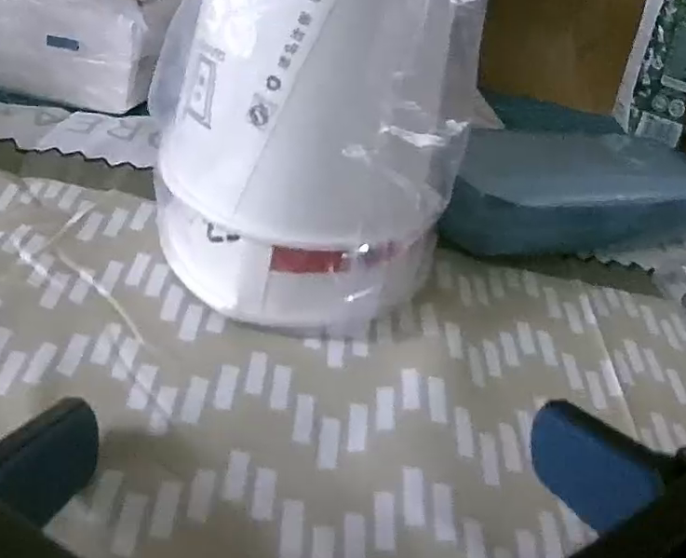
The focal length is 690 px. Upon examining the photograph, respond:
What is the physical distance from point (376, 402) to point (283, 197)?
58mm

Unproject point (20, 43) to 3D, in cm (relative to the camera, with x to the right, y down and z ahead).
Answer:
(-13.9, -10.0, 26.2)

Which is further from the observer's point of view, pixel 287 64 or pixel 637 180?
pixel 637 180

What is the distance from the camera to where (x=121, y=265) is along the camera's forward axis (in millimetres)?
199

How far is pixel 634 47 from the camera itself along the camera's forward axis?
0.433 metres

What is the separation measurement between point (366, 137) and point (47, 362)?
99 mm

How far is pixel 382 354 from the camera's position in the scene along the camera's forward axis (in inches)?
7.60

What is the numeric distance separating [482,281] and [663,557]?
16.4cm

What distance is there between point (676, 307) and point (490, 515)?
5.41 inches

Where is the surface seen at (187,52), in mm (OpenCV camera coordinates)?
(-38, -56, 162)

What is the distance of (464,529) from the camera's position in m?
0.150

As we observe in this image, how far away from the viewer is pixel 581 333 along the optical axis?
21.9 cm

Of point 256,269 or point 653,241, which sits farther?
point 653,241

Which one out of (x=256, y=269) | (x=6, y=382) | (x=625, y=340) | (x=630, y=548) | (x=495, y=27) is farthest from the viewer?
(x=495, y=27)

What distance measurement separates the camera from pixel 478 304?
0.724 ft

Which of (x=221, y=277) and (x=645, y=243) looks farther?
(x=645, y=243)

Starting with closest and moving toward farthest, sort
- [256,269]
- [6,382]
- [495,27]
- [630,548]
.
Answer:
[630,548]
[6,382]
[256,269]
[495,27]

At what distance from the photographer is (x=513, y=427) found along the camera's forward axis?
0.179 meters

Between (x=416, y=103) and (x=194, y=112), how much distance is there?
0.184ft

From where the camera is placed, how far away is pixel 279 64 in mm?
156

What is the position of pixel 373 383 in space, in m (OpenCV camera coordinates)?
(0.008, 0.028, 0.183)

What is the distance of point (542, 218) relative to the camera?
23.0cm

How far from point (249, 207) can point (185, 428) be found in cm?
5.7
